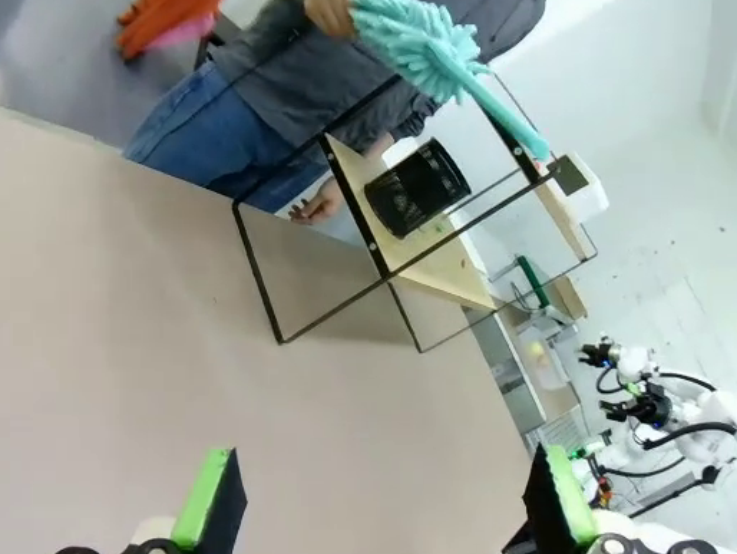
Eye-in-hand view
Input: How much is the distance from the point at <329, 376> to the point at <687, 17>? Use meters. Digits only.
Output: 3.14
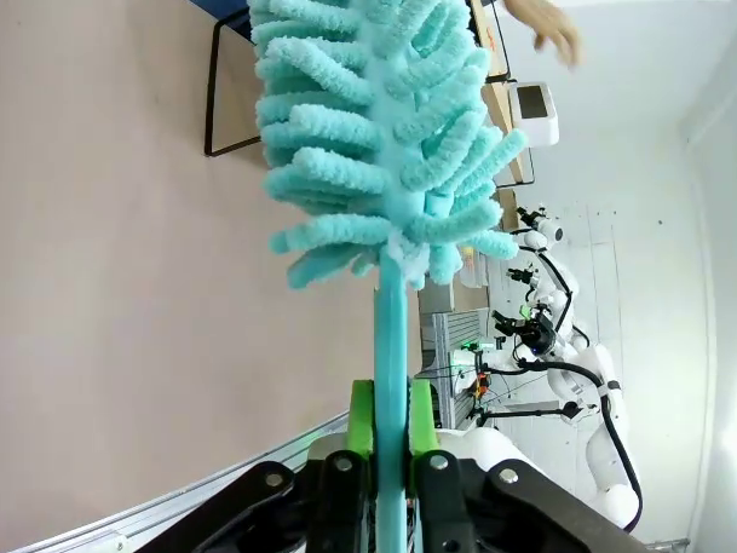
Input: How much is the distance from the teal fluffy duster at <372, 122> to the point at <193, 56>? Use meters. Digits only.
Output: 0.53
